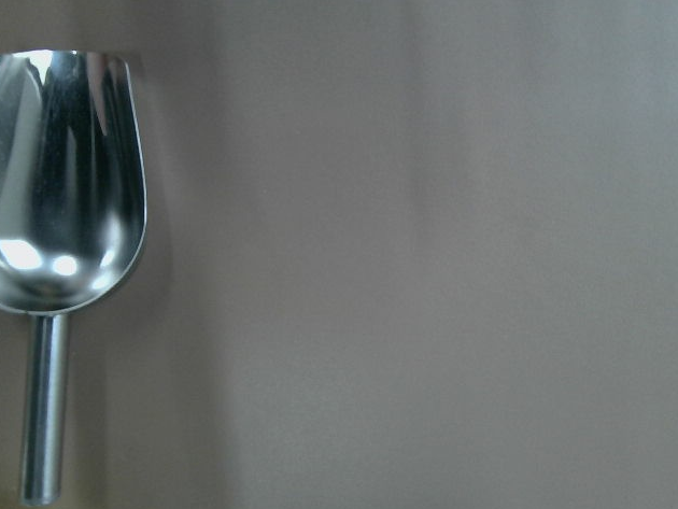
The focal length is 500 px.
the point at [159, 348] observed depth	0.298 metres.
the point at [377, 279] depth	0.303 metres.
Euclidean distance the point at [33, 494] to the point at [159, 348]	0.093 metres.
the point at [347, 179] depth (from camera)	0.296 metres.
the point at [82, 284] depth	0.259 metres.
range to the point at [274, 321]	0.301 metres.
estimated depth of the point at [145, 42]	0.283 metres.
